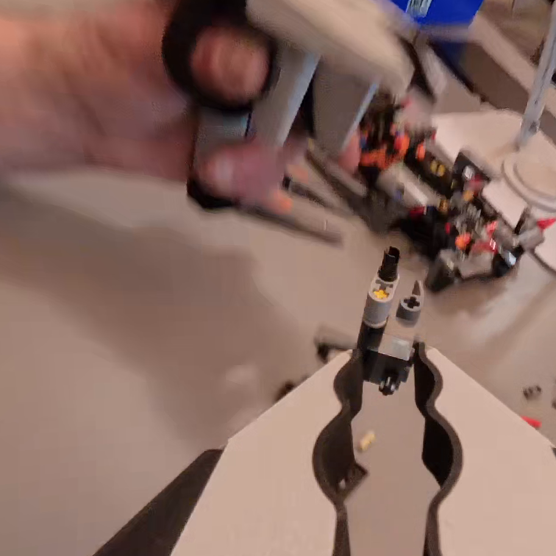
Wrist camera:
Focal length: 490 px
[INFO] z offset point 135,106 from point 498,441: 7.5 in.
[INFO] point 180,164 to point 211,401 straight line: 5.1 in.
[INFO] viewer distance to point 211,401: 11.0 in.
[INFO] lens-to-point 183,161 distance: 12.0 in.
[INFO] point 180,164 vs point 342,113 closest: Point 342,113.
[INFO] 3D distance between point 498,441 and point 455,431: 0.3 in.
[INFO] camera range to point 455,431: 3.5 in.
